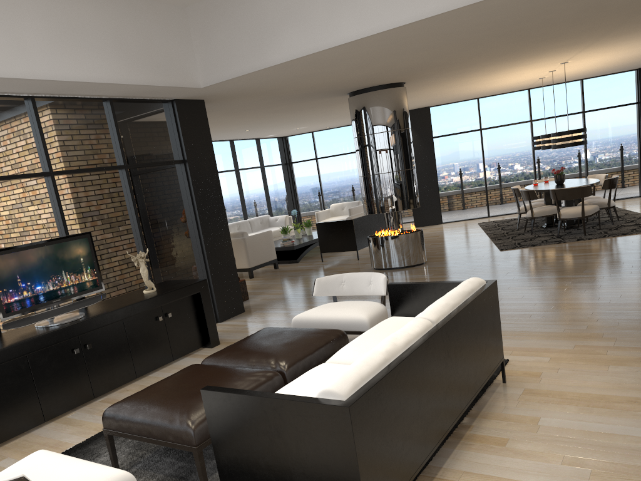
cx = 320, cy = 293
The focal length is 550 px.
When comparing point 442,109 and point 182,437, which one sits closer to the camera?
point 182,437

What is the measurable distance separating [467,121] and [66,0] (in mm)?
9862

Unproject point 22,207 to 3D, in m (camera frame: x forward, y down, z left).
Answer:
(5.05, -0.78, 2.73)

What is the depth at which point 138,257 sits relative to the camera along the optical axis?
5514mm

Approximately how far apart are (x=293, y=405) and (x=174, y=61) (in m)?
4.70

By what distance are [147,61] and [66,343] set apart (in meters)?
2.85

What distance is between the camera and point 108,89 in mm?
5338

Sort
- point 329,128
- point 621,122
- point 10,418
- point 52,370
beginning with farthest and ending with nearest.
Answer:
point 329,128 → point 621,122 → point 52,370 → point 10,418

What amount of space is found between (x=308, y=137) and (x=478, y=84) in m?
5.74

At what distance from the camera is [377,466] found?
231cm

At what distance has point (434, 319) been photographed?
299 cm

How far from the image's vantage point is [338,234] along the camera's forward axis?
33.3 feet

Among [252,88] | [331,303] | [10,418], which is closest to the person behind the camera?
[10,418]

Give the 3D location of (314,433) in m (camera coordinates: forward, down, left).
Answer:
(2.25, 0.57, 0.02)

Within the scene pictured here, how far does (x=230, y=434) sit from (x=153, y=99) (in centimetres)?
488

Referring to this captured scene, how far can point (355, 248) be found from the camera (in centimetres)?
1003

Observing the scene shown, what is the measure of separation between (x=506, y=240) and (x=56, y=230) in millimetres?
7092

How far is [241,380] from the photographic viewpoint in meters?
3.43

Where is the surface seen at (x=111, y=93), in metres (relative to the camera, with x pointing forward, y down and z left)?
(5.54, -2.01, 2.09)

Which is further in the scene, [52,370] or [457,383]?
[52,370]

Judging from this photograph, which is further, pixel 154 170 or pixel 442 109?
pixel 442 109

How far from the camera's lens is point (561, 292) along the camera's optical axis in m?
5.92

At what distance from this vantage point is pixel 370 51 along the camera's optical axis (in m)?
5.53
